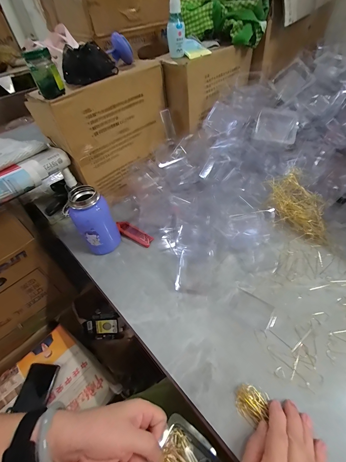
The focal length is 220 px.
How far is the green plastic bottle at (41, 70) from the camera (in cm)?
37.9
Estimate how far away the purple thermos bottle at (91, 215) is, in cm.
45.5
